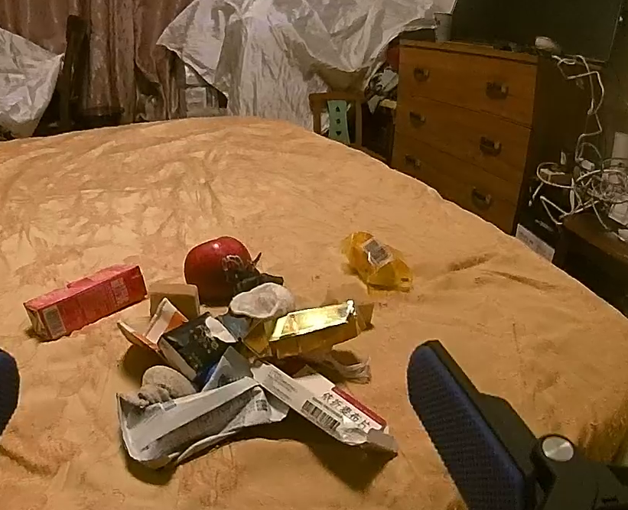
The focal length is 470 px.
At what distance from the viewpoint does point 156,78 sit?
2449 millimetres

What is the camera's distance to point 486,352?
430 mm

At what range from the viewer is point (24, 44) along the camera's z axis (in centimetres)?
196.4

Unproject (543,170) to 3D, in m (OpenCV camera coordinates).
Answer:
(0.742, -0.249, 1.344)

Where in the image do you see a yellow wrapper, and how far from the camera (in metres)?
[376, 258], 0.532 metres

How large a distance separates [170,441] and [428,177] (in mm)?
1763

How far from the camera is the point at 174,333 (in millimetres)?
362

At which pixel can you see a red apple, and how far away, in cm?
[216, 257], 47.3 cm

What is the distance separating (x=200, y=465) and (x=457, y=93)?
1.656 metres

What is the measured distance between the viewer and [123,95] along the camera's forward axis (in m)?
2.416

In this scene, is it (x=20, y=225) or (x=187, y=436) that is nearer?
(x=187, y=436)

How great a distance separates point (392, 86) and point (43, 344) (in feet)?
6.627

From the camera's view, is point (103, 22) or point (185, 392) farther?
point (103, 22)

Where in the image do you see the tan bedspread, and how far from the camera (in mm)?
(135, 207), 766 mm

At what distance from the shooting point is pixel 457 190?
1736 millimetres

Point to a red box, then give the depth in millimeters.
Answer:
(86, 303), 446 millimeters

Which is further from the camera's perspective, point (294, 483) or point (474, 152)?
point (474, 152)

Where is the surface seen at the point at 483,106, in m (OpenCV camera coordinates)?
(0.618, -0.501, 1.518)

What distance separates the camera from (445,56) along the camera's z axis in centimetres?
166.1

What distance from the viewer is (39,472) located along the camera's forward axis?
0.888 feet

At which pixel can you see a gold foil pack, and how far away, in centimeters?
[311, 322], 38.2 centimeters

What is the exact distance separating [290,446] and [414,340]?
7.17 inches
